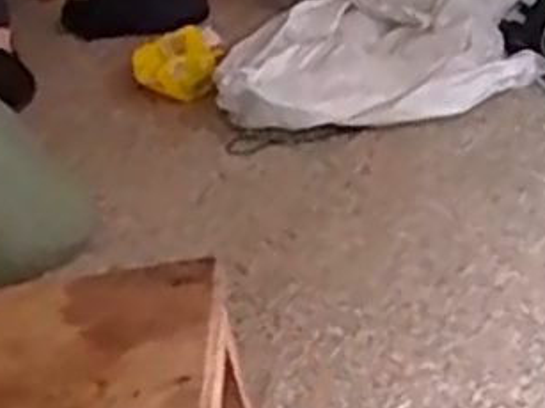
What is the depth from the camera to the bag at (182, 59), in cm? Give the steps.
Opposite edges: (131, 57), (221, 57)
True span across the line of sight ≈ 14.9 cm
Span in the image = 221 − 131 = 90 px
Focal length ≈ 1080 px
Depth = focal length × true span ÷ span in the image = 1080 × 14.9 ÷ 90 = 178.8 cm
